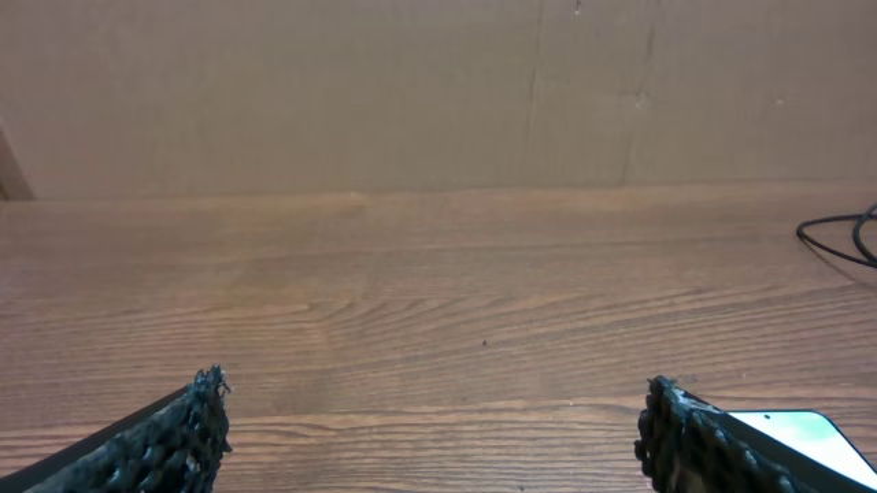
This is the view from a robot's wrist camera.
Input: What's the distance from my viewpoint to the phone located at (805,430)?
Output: 0.272 m
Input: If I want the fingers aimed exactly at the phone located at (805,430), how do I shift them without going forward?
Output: right by 0.226 m and down by 0.150 m
